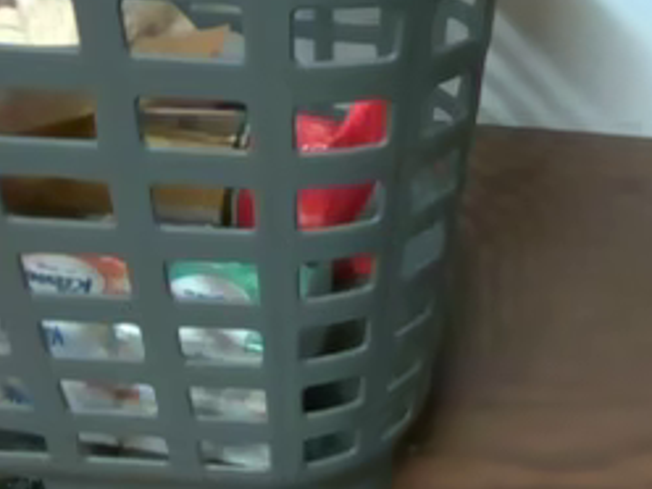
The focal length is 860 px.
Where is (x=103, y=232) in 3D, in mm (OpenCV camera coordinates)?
(-52, -3, 223)

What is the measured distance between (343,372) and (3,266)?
91 mm

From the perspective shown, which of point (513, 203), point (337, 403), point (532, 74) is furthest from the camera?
point (532, 74)

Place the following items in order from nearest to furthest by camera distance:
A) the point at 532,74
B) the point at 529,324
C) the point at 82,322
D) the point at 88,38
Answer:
the point at 88,38 < the point at 82,322 < the point at 529,324 < the point at 532,74

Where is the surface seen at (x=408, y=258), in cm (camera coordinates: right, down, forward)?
(2.4, 0.4, 24.1)

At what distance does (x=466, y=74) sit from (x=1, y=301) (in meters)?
0.13

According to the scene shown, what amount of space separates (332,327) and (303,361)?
14 mm

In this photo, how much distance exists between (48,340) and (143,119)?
79mm

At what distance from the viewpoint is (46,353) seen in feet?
0.83

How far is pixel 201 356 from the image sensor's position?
0.25 metres

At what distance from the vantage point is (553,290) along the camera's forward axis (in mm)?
429

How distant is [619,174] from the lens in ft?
1.78

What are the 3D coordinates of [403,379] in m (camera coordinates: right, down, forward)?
(0.025, 0.043, 0.273)

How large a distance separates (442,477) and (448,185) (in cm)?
14.0

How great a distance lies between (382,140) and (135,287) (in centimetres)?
7.5

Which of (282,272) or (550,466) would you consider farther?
(550,466)

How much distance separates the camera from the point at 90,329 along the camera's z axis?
250 millimetres

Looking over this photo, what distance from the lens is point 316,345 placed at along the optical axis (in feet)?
0.81

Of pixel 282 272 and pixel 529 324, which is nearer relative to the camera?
pixel 282 272

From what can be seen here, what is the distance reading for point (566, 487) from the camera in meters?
0.32

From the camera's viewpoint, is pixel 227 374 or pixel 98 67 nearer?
pixel 98 67

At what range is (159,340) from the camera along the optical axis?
0.24 m

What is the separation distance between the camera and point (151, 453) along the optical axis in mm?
283
